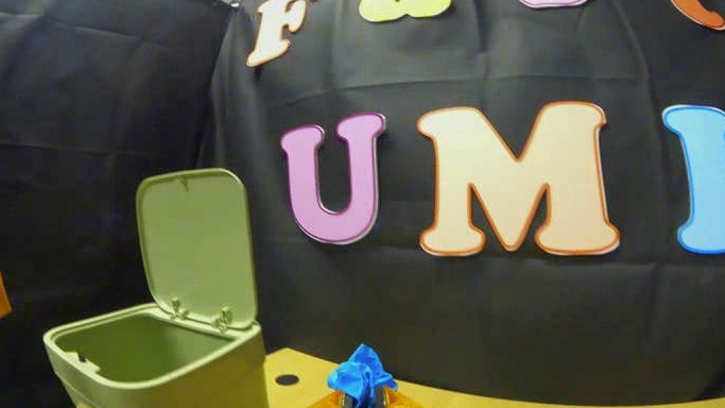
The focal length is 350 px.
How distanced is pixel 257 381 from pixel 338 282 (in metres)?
0.461

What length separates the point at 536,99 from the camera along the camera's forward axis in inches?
22.82

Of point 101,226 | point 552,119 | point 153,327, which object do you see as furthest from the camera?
point 101,226

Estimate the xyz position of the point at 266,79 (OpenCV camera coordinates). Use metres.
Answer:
(-0.281, -0.427, 0.915)

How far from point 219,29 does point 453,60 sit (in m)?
0.865

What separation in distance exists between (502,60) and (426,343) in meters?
0.711

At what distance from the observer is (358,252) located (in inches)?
29.34

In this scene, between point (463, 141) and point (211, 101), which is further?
point (211, 101)

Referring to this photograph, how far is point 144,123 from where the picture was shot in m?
0.793

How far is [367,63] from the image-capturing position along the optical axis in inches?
29.89

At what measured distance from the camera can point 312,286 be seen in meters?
0.807

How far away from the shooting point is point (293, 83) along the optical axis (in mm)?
863

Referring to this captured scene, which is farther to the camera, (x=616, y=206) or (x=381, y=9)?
(x=381, y=9)

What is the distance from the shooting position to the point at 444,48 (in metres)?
0.670

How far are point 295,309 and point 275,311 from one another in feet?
0.260

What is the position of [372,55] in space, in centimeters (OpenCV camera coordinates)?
(2.3, -41.5, 75.6)

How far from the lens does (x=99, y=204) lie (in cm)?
67.8
